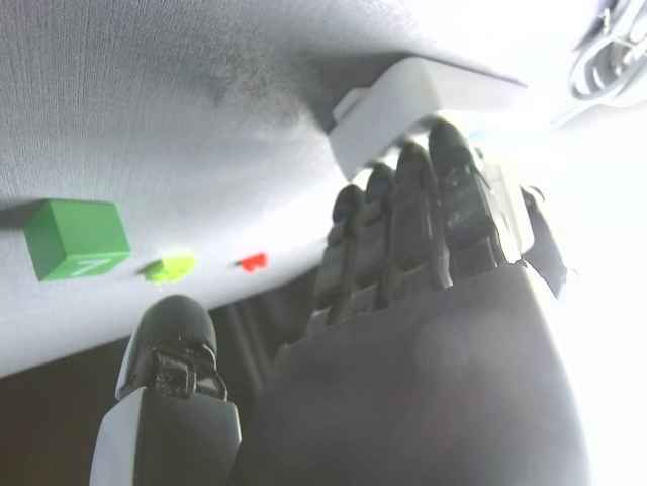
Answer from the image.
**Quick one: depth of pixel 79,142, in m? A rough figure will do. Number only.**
0.12

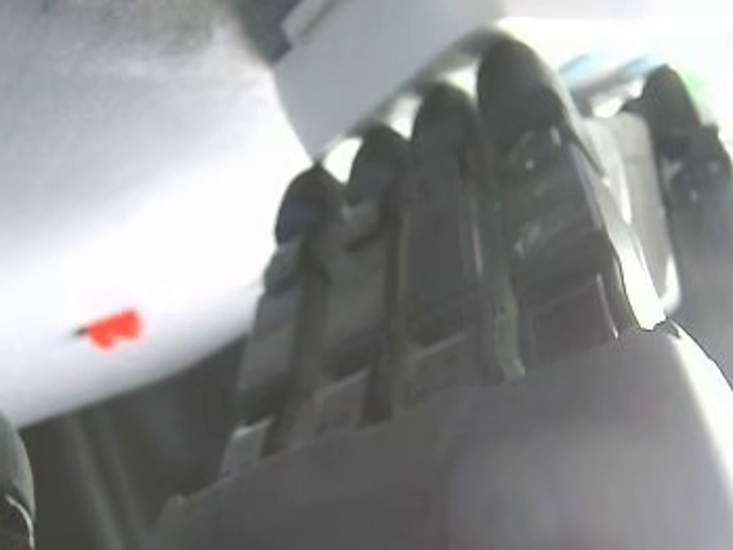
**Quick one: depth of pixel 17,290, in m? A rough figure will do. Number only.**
0.29

